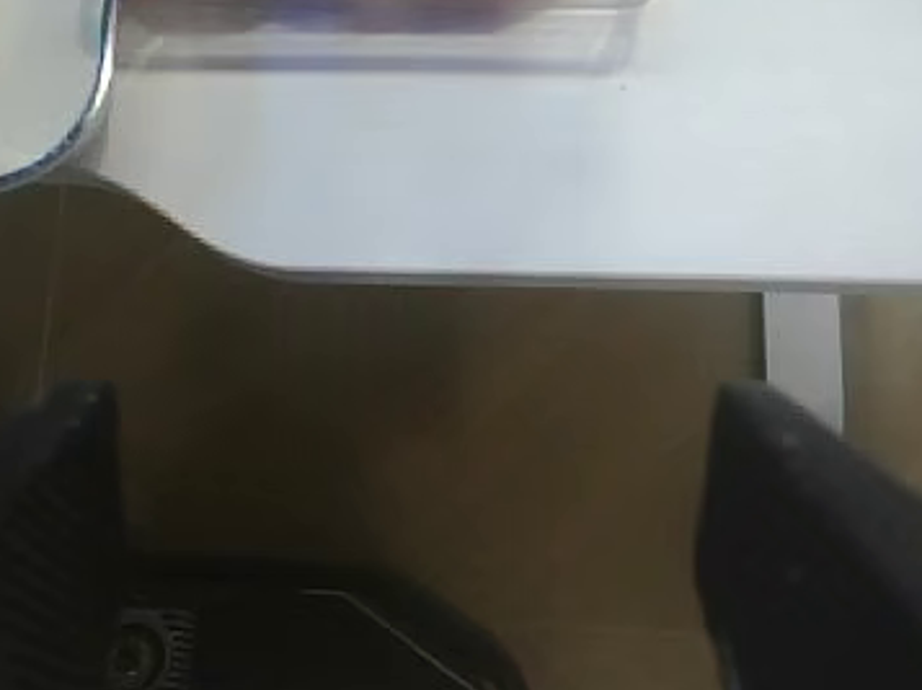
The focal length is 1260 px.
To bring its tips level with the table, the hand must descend 16.8 cm.
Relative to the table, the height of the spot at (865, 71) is 0.0 cm.
